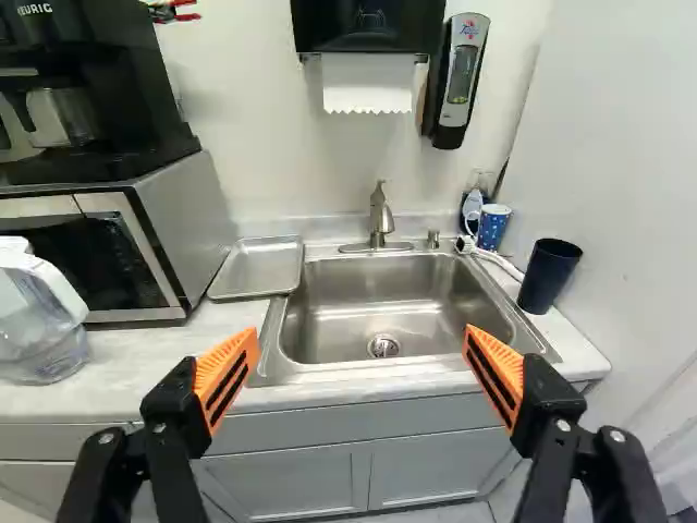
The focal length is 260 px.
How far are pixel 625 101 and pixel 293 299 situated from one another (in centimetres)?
81.9

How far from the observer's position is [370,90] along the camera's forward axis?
569 mm

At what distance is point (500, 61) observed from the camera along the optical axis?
0.703m

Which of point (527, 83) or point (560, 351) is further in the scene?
point (527, 83)

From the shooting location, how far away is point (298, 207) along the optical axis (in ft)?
2.955

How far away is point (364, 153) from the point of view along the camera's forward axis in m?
0.822

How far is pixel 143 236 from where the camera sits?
0.473 meters

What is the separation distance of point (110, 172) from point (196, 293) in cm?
29.4

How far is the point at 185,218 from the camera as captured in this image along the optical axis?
1.926 feet

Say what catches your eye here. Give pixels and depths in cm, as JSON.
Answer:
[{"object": "sink", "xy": [381, 312], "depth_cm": 92.0}, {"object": "dark blue cup", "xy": [549, 275], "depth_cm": 57.1}, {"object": "smaller blue patterned cup", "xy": [492, 226], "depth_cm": 80.7}, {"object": "shallow metal tray", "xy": [258, 268], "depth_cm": 79.2}]

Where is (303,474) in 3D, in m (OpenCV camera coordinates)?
(-0.137, 0.491, 0.628)

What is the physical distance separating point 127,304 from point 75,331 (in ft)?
0.308

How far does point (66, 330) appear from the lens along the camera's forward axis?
17.72 inches

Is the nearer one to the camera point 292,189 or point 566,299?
point 566,299

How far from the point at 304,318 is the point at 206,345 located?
0.286 m

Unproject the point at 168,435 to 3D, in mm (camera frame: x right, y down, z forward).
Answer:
(-75, 64, 100)

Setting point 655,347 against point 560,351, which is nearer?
point 655,347

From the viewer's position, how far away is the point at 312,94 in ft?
2.357
